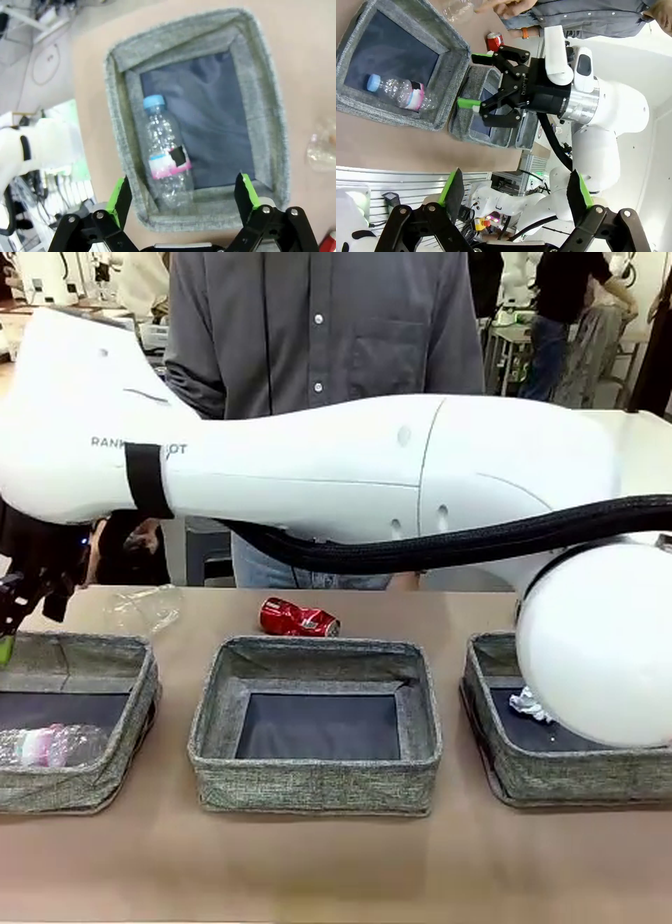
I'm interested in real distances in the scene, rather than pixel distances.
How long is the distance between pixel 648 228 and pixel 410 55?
330.7 cm

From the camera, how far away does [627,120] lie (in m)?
0.283

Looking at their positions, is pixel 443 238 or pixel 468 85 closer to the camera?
pixel 443 238

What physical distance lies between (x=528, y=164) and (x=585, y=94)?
1.834 m

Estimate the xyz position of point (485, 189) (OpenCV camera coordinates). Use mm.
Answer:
(-107, 354, 1030)

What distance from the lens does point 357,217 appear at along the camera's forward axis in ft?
1.061

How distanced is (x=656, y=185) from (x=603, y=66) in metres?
2.038

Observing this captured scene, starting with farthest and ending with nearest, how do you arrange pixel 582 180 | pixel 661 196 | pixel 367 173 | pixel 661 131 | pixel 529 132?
pixel 661 131, pixel 661 196, pixel 529 132, pixel 367 173, pixel 582 180

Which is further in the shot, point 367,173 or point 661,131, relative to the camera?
point 661,131

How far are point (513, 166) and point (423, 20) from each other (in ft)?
3.036

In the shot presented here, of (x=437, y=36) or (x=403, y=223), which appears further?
(x=437, y=36)

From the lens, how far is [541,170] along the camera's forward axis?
258.9cm

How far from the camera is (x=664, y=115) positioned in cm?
238.0

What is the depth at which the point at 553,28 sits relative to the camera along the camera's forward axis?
225 mm

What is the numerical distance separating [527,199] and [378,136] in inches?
32.48

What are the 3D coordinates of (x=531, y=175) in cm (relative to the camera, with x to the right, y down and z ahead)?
(29.4, 53.2, 199.7)

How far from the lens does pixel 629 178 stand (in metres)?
2.843

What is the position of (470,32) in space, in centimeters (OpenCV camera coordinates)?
(-10.6, -29.2, 54.6)

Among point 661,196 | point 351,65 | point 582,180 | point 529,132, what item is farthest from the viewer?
point 661,196

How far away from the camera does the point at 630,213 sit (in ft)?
0.274

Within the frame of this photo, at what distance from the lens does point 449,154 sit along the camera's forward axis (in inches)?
22.80

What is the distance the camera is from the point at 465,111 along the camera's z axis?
0.527 m

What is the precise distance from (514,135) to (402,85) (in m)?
0.567
